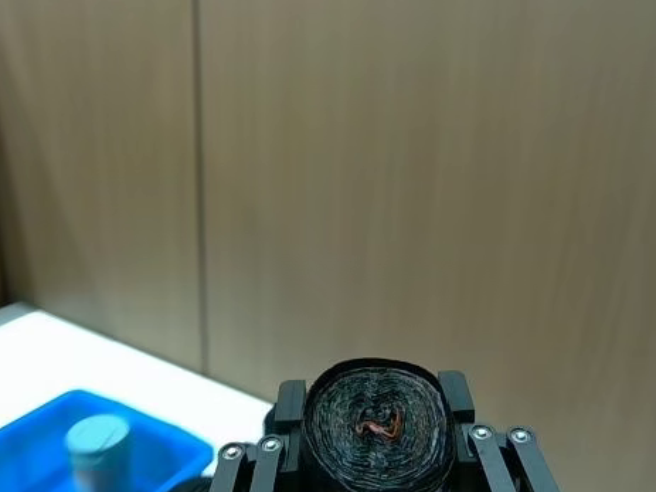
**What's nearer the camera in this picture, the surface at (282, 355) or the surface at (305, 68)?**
Of the two, the surface at (282, 355) and the surface at (305, 68), the one nearest the camera is the surface at (305, 68).

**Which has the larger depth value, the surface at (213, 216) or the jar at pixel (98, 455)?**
Of the surface at (213, 216) and the jar at pixel (98, 455), the more distant from the viewpoint is the surface at (213, 216).

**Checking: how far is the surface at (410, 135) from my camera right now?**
From the viewpoint of this photo, the surface at (410, 135) is 492 mm away.

